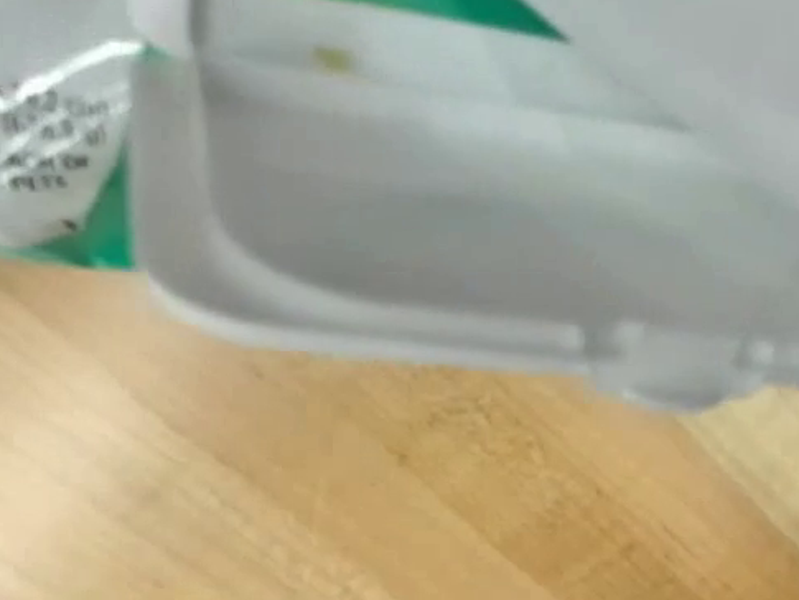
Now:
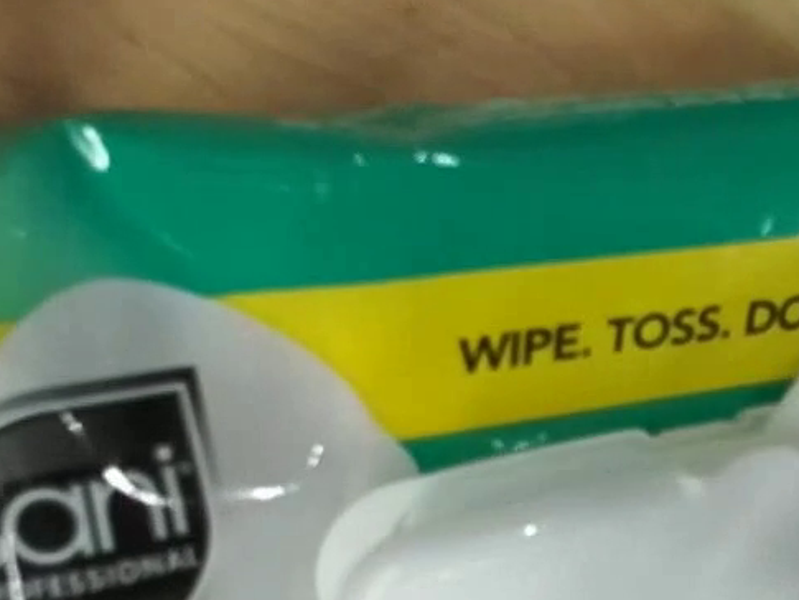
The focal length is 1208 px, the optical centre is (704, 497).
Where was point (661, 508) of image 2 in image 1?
out of view
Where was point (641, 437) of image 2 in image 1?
out of view
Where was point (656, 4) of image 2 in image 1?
out of view
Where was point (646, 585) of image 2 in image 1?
out of view
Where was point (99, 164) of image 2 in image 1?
out of view
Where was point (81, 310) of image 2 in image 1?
out of view
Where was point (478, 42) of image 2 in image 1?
out of view
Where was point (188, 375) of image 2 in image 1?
out of view
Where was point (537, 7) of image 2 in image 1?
out of view
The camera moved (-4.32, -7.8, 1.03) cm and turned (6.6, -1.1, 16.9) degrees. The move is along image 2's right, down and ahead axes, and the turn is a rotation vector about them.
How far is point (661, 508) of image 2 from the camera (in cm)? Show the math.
Match in image 1: out of view, so can't triangulate
Estimated depth ≈ 15.7 cm
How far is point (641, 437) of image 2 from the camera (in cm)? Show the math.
Match in image 1: out of view, so can't triangulate
Estimated depth ≈ 16.7 cm
